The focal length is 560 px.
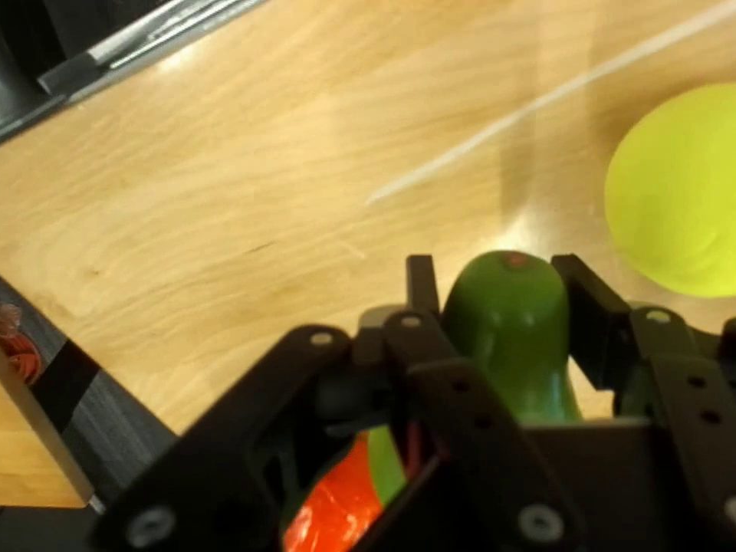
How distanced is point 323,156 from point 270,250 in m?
0.049

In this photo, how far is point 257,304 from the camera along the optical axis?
0.813 ft

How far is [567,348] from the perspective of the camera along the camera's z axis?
5.62 inches

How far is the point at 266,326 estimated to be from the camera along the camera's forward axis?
0.836 ft

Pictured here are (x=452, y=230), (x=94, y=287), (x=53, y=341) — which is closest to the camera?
(x=452, y=230)

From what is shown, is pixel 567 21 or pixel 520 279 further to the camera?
pixel 567 21

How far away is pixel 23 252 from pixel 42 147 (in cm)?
5.4

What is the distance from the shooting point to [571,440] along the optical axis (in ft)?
0.292

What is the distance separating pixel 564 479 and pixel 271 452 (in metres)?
0.046

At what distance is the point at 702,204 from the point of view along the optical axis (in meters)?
0.144

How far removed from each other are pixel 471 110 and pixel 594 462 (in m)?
0.130

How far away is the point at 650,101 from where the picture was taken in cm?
17.3

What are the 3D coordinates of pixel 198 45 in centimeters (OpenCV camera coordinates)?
(-5.3, -7.3, 18.3)

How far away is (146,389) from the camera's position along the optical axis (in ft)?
0.957

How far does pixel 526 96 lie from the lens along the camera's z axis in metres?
0.178

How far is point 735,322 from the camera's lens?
11.7 cm

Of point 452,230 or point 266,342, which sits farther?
point 266,342

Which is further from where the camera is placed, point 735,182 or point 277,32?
point 277,32

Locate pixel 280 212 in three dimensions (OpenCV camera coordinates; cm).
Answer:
(-3.3, -2.4, 21.8)

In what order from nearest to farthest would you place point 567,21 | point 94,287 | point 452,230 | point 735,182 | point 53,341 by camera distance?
point 735,182, point 567,21, point 452,230, point 94,287, point 53,341

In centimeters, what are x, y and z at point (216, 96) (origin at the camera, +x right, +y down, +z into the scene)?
(-5.0, -6.0, 19.3)

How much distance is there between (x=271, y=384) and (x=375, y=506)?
0.552ft

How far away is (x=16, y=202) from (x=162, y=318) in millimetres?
71
